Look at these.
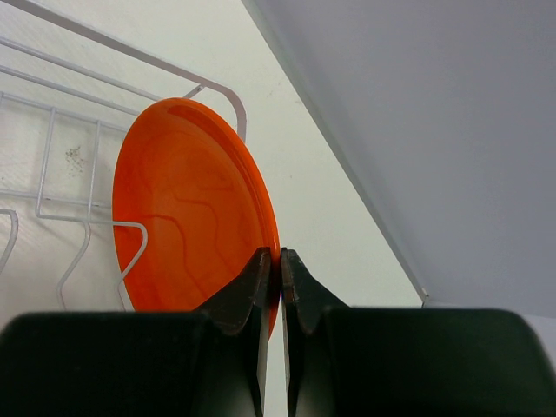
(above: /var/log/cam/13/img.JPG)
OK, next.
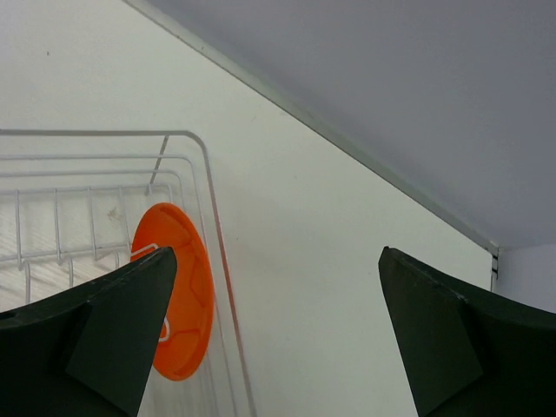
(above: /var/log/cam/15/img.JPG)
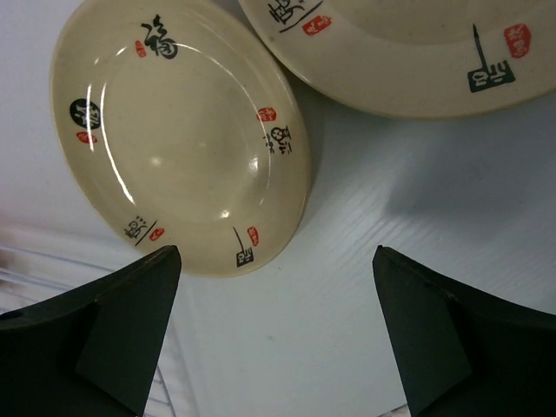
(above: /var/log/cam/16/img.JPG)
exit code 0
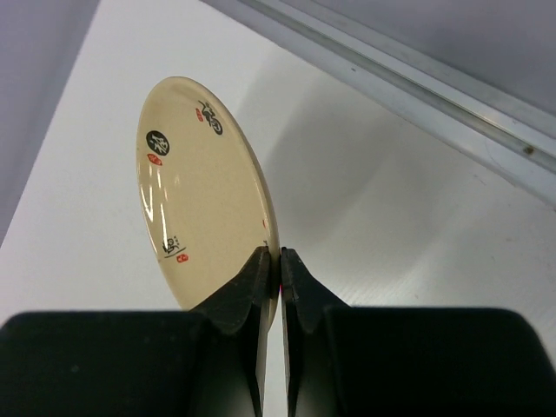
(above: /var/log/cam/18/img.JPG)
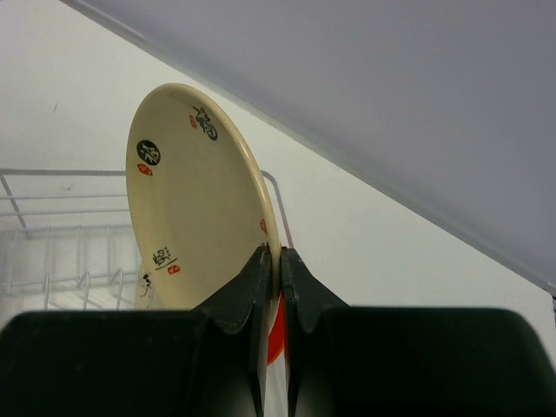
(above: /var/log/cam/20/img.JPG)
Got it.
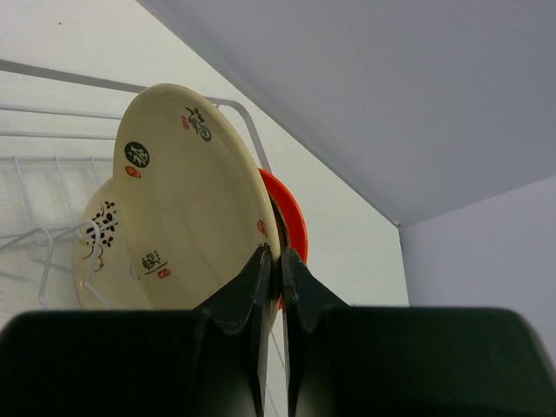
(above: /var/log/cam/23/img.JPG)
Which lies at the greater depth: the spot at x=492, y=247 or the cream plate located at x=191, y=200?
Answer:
the spot at x=492, y=247
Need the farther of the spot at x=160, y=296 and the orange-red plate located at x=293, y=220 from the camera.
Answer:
the orange-red plate located at x=293, y=220
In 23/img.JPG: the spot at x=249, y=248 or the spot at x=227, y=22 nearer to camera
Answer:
the spot at x=249, y=248
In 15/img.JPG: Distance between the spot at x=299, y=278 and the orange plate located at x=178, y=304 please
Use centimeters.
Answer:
roughly 20.9 centimeters
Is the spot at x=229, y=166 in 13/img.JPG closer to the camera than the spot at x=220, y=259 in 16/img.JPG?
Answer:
yes
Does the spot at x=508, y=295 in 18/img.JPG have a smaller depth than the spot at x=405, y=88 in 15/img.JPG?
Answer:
yes
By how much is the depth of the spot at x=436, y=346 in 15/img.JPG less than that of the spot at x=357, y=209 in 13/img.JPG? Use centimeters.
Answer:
43.7 centimeters
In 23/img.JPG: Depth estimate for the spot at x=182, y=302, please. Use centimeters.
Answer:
roughly 21.0 centimeters
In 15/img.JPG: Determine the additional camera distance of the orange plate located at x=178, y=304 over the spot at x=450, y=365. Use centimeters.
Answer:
roughly 18.4 centimeters
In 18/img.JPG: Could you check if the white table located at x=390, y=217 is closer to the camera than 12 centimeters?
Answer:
no
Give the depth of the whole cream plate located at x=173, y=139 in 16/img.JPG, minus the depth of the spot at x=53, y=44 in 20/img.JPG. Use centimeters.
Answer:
-34.4 centimeters
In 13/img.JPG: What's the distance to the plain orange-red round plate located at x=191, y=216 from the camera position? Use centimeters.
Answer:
roughly 16.7 centimeters
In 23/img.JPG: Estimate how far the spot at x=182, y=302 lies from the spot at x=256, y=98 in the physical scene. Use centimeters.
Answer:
roughly 46.2 centimeters
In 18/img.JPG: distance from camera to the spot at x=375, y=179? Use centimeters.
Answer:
roughly 27.1 centimeters
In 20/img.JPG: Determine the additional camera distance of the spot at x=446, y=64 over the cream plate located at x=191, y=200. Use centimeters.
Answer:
roughly 26.7 centimeters
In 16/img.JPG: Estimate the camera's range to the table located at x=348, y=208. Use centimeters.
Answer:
roughly 16.6 centimeters
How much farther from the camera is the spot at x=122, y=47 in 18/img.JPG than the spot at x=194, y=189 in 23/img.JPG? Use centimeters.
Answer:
26.8 centimeters
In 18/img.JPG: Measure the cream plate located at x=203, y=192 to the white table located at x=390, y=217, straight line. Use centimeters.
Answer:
roughly 14.8 centimeters
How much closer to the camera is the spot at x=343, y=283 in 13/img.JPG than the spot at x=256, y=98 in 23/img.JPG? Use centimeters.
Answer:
10.1 centimeters
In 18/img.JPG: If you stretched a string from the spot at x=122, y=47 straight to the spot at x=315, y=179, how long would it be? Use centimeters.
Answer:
roughly 33.9 centimeters
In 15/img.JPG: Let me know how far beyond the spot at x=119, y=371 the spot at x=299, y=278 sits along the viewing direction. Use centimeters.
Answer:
roughly 34.8 centimeters
